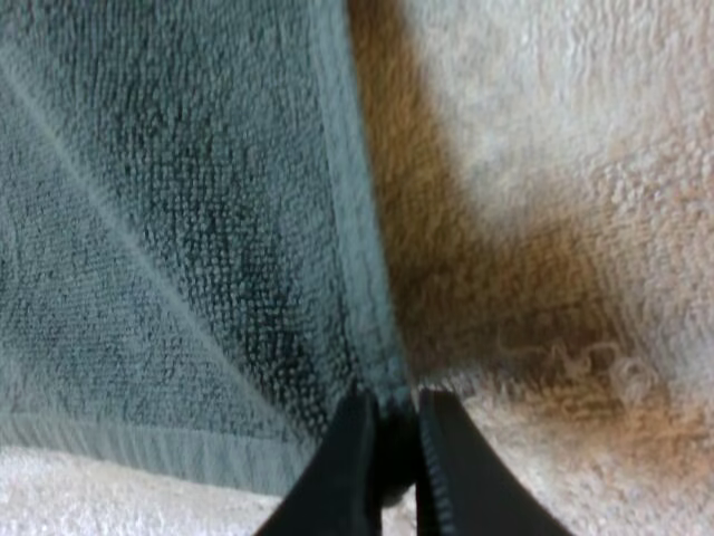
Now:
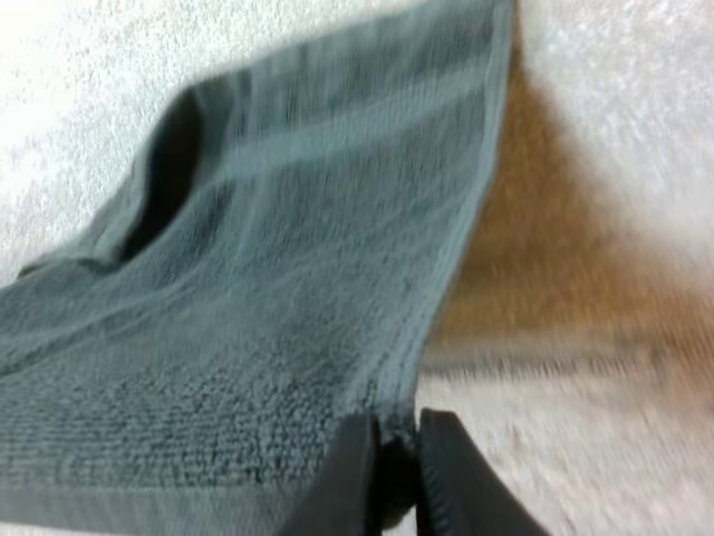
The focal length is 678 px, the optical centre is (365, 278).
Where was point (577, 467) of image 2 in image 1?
out of view
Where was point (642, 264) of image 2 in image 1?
[583, 223]
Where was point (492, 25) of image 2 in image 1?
out of view
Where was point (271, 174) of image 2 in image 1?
out of view
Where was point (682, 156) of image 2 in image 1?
[633, 25]
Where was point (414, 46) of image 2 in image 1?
out of view
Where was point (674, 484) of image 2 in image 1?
out of view
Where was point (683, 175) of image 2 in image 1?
[638, 59]
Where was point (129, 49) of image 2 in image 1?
out of view
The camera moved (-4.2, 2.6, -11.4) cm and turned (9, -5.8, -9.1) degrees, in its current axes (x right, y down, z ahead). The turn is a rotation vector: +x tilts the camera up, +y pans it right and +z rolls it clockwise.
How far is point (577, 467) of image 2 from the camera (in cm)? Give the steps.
Same point in image 1: out of view, so can't triangulate
Depth by eye ~ 26.6 cm
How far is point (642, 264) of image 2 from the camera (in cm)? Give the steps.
Same point in image 1: (583, 223)
Lens distortion: small
With the camera's turn undone = (583, 223) rotated by (-9, 5.8, 9.1) degrees = (660, 372)
Shift in y = 372 - 264 = 108 px
Pixels from centre = 372 - 278 = 94 px
Depth = (focal length * move down - pixels from centre * move ahead) / shift = (678 * 2.6 - 94 * (-11.4)) / 108 = (1762.8 - (-1071.6)) / 108 = 2834.4 / 108 = 26.2 cm
